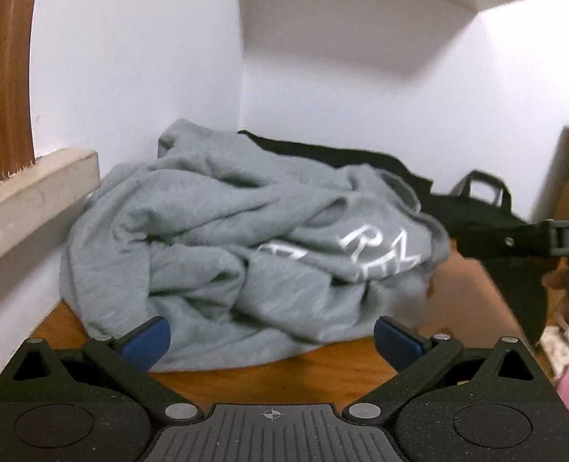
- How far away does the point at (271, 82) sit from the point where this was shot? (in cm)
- about 64.3 cm
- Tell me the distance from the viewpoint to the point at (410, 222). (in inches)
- about 11.4 in
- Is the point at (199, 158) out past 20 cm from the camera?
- yes
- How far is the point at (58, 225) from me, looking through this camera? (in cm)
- about 19.5 cm
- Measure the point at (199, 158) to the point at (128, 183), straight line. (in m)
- about 0.075 m
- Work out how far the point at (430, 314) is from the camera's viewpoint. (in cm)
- about 25.9 cm
